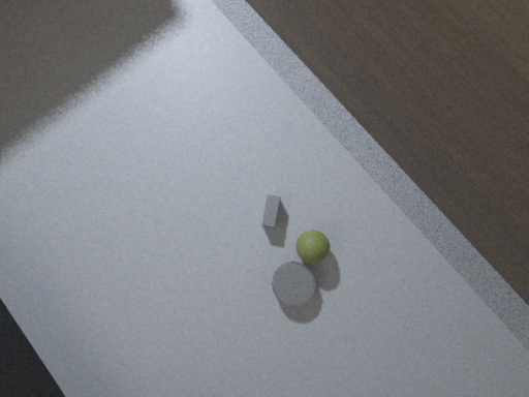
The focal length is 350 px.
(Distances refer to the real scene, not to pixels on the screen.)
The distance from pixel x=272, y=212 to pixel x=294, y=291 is 15.9 centimeters.
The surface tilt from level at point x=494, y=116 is 90 degrees.
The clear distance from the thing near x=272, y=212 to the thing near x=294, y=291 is 7.3 centimeters.
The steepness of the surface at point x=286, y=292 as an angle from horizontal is 0 degrees.
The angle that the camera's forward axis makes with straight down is 9 degrees.
